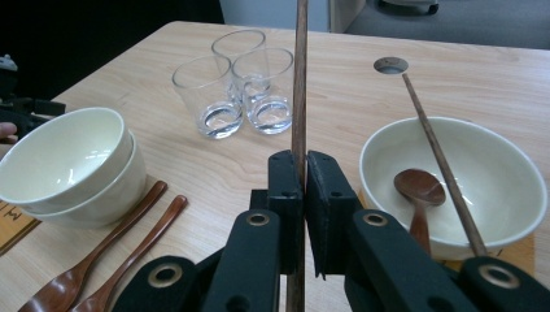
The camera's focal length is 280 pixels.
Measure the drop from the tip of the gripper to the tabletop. 6.3 inches.
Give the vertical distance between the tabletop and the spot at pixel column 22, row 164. 3.1 inches.
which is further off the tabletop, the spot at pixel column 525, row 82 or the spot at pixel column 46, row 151 The spot at pixel column 46, row 151.
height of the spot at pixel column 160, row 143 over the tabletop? 0.0 inches.
